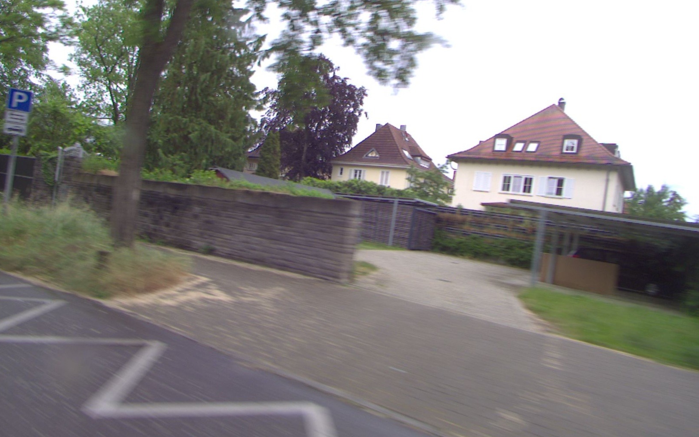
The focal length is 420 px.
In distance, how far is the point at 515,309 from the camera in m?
8.97

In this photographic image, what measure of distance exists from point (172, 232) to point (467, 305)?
7628mm

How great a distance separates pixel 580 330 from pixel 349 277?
4241 millimetres

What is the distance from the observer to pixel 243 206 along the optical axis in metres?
10.0

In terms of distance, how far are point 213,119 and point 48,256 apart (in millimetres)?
19808

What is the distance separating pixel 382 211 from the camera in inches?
1016

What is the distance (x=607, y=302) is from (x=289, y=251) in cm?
869

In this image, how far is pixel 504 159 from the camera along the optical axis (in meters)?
35.6

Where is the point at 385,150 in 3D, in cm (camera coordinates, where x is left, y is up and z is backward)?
(-398, 735, -4818)

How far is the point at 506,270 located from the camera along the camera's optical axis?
18896 mm

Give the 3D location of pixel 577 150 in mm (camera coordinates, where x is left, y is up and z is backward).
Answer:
(-17660, 5110, -33986)

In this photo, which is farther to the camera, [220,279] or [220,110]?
[220,110]

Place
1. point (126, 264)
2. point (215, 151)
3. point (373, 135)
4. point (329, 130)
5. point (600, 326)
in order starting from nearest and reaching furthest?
1. point (126, 264)
2. point (600, 326)
3. point (215, 151)
4. point (329, 130)
5. point (373, 135)

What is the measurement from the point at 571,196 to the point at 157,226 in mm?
31242

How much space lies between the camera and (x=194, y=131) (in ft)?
78.2

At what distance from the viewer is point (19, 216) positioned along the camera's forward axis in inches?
340

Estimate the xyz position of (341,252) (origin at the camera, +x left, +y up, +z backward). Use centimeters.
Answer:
(17, -67, -869)

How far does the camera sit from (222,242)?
10.2m

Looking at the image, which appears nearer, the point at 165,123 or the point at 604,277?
the point at 604,277

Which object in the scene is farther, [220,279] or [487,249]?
[487,249]

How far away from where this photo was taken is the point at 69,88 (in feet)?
92.3

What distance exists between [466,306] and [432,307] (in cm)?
103

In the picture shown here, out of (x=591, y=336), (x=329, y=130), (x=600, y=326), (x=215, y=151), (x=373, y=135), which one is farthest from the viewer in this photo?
(x=373, y=135)
